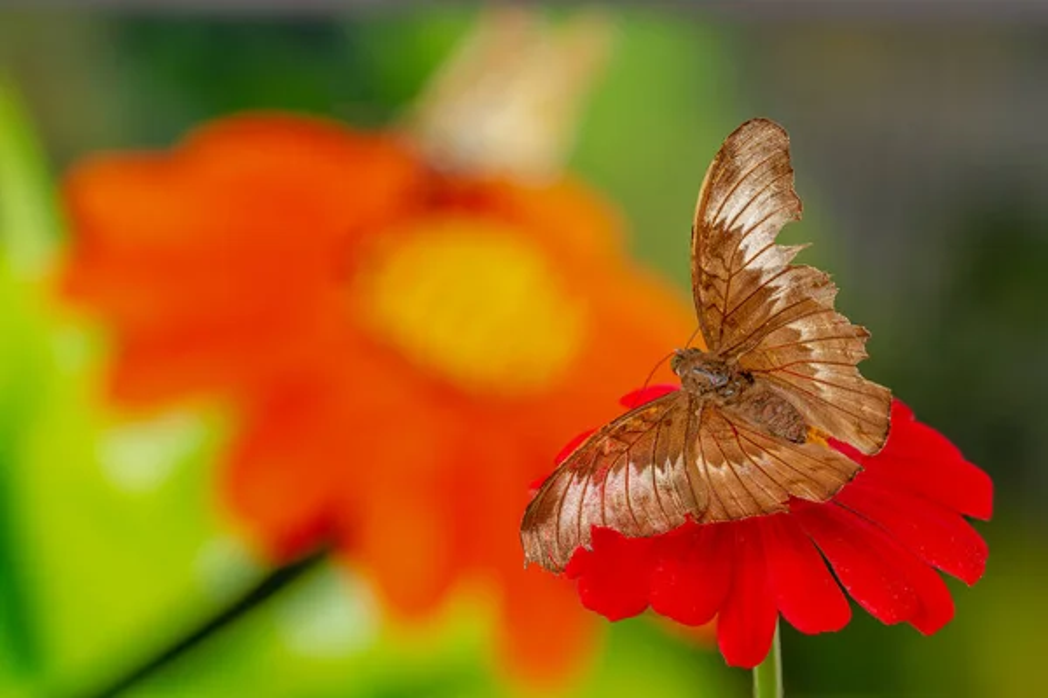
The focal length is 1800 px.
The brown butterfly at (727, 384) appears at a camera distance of 0.25m.
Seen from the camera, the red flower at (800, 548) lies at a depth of 0.24m.
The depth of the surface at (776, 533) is 0.25m.
